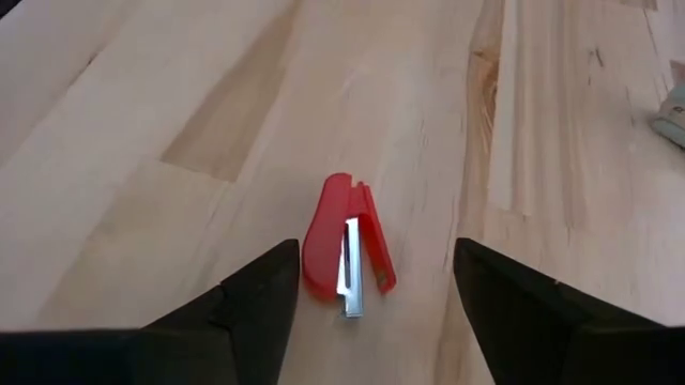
Operator: what's the real distance the table near <161, 87> to the spot at <249, 291>
Round it. Reply in plain English.
Robot: Taking depth into account, the table near <161, 87> and the spot at <249, 291> are 5 inches apart.
Operator: Distance, the small red stapler near <345, 249> to the spot at <510, 333>? Round it. Reply in plain English.
Robot: The segment joining the small red stapler near <345, 249> and the spot at <510, 333> has a length of 2 inches.
Operator: How far is the spot at <604, 306> from the spot at <264, 175>? Round it. Reply in plain English.
Robot: The distance separating the spot at <604, 306> and the spot at <264, 175> is roughly 4 inches.
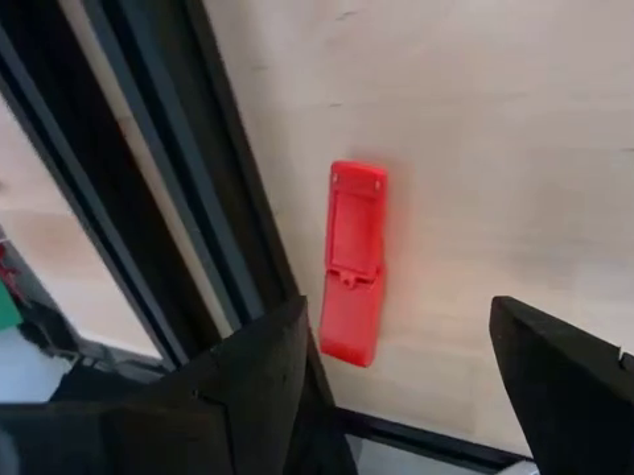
Operator: what's the real distance the black frame rail near <190, 223> to the red stapler near <357, 280>
Round it. Reply in plain English.
Robot: Taking depth into account, the black frame rail near <190, 223> and the red stapler near <357, 280> are 3 inches apart.
Operator: Distance, the spot at <134, 218> to the spot at <598, 166>? Round it. Reply in plain English.
Robot: The segment joining the spot at <134, 218> and the spot at <598, 166> has a length of 7 inches.
Operator: How far is the spot at <469, 355> from the spot at <256, 178>? Round it. Reply in plain English.
Robot: The distance separating the spot at <469, 355> and the spot at <256, 178> is roughly 5 inches.
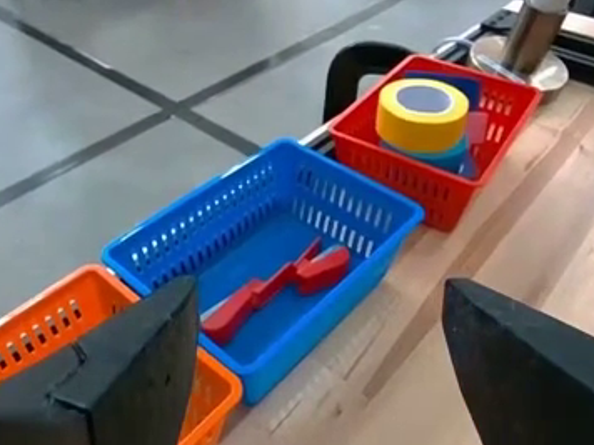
Operator: what's the real distance the spot at <456, 87> to the red staple remover near <276, 284>
Round it. Reply in plain English.
Robot: Taking depth into account, the spot at <456, 87> and the red staple remover near <276, 284> are 9 inches apart.
Operator: Distance, the spot at <172, 244> to the spot at <346, 87>? Round it. Reply in plain English.
Robot: The segment joining the spot at <172, 244> and the spot at <346, 87> has a length of 11 inches.
Operator: How far is the spot at <14, 245> from the spot at <74, 154>? Round it. Reply in plain English.
Robot: The distance separating the spot at <14, 245> and the spot at <74, 154> is roughly 18 inches.
